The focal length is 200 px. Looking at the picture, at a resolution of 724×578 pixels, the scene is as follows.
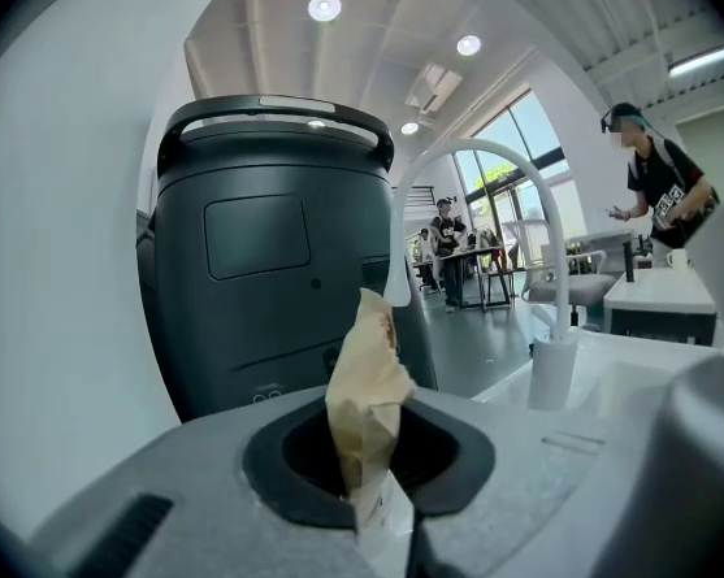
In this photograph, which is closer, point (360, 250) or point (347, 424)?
point (347, 424)

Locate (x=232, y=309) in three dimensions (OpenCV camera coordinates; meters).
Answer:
(-0.195, 0.032, 0.263)

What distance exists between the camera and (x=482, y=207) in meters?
4.967

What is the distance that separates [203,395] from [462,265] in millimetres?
2774

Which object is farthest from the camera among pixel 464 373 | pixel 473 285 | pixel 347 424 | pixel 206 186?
pixel 473 285

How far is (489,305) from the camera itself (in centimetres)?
225.3

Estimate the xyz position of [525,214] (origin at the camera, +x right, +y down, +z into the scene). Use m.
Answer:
(4.115, -1.851, 3.899)

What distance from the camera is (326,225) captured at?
0.329 metres

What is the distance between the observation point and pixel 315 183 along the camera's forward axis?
319mm

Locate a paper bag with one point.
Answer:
[367, 386]

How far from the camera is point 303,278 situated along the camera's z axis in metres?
0.309

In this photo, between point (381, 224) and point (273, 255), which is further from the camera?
point (381, 224)

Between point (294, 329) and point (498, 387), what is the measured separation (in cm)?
32.5

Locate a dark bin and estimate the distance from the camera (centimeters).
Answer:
[259, 259], 27.9 centimeters

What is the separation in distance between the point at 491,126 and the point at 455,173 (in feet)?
5.865

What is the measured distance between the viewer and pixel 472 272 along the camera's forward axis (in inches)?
118.57

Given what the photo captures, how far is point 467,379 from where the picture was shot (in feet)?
3.610

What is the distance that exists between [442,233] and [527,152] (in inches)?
149.66

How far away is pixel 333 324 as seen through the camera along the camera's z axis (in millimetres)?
331

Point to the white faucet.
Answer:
(545, 194)
